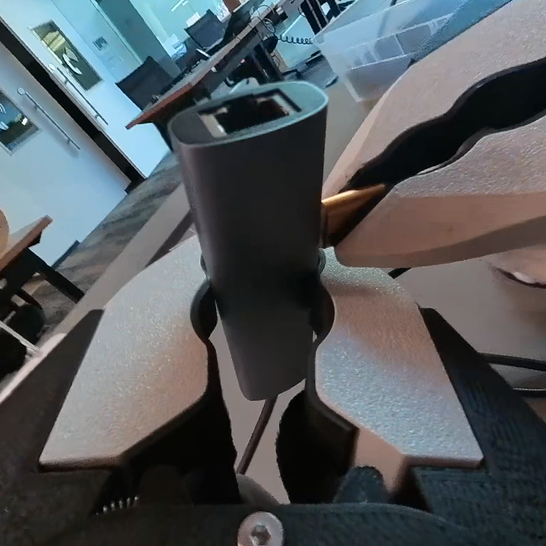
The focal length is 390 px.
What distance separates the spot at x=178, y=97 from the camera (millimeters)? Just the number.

2264

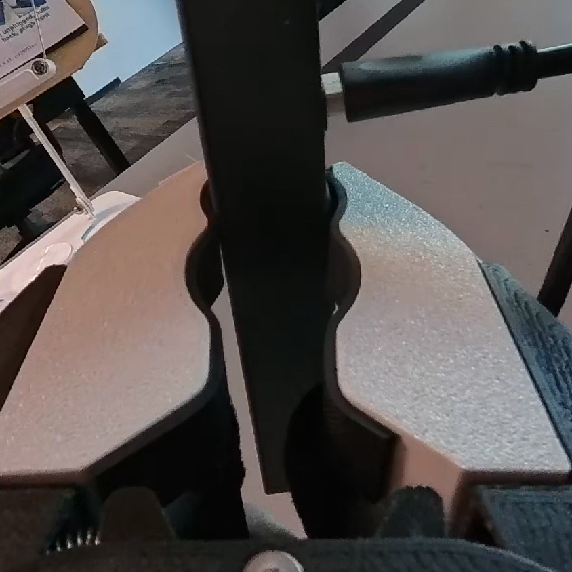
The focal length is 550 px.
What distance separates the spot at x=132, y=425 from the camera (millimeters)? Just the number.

71

